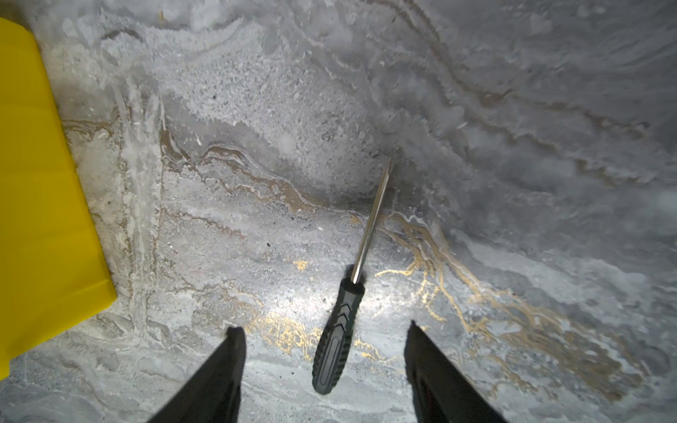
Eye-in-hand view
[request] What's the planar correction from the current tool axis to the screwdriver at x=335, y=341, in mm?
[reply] In the gripper frame, pointing the fingers straight at the screwdriver at x=335, y=341 calls for a shift of 2 millimetres to the right and 46 millimetres down.
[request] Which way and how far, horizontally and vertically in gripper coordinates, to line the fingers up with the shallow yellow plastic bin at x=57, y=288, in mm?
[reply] Aligning the claw with the shallow yellow plastic bin at x=57, y=288 in gripper coordinates takes 204 millimetres to the left and 40 millimetres down.
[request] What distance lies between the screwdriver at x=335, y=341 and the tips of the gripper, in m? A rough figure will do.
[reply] My estimate: 0.06 metres.
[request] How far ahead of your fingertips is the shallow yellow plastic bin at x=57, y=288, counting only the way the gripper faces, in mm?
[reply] Roughly 68 millimetres.
